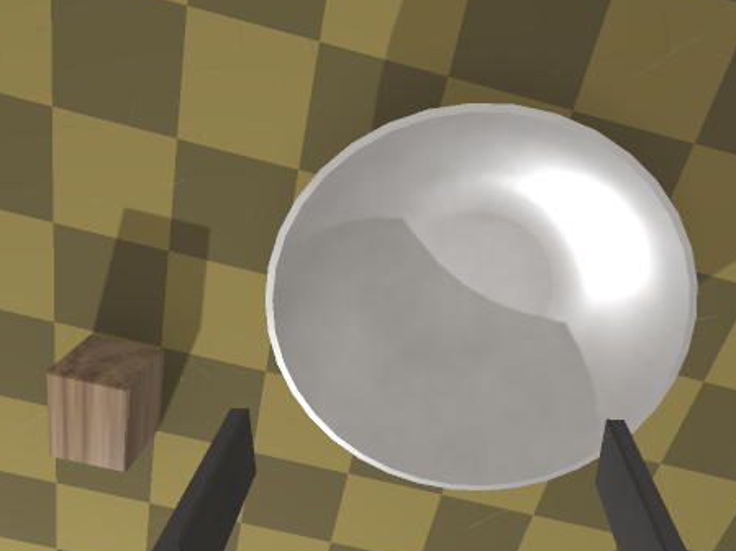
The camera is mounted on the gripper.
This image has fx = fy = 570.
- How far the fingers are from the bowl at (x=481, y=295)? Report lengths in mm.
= 135
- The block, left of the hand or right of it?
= left
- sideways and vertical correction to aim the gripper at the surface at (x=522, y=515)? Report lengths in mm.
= right 53; down 160
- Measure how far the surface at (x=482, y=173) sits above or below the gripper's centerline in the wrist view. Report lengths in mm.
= up 42
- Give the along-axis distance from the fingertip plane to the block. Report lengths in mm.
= 102
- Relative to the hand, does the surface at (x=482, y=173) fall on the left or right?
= right
